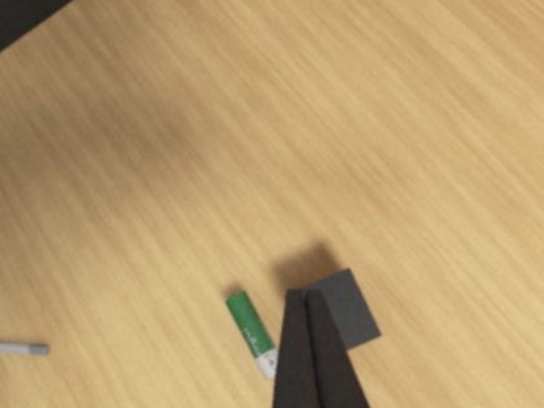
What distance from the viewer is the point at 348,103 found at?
0.415 m

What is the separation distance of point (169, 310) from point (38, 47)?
29.1cm

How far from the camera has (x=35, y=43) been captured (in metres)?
0.472

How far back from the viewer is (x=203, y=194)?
410 millimetres

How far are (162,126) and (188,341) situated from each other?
0.187m

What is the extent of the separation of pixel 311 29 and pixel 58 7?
36.5 centimetres

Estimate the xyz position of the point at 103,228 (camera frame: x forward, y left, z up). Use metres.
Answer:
(0.412, 0.143, -0.021)

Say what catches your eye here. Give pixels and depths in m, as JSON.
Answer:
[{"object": "cube", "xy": [348, 307], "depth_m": 0.324}, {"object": "battery", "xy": [254, 332], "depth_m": 0.357}]

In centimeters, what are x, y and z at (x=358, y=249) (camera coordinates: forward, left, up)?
(38.2, -6.8, -3.5)

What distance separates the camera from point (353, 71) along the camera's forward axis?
42.3 cm

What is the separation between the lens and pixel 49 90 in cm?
45.6

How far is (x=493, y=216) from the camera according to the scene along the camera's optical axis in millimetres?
376

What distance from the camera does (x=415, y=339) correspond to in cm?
36.0

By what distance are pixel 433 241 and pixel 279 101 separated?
0.173 meters

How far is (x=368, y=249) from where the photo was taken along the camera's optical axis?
1.250 feet
